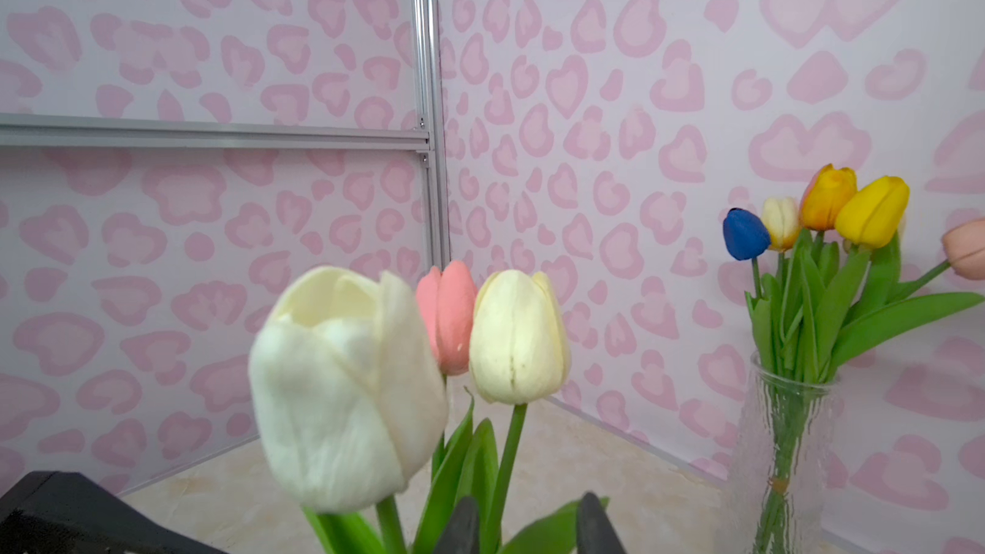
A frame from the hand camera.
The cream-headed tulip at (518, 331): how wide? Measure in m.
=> 0.032 meters
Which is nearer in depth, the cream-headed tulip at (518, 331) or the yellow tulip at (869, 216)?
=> The cream-headed tulip
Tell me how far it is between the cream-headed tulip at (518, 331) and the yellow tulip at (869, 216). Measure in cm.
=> 27.3 centimeters
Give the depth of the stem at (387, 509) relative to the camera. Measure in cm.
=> 11.6 centimeters
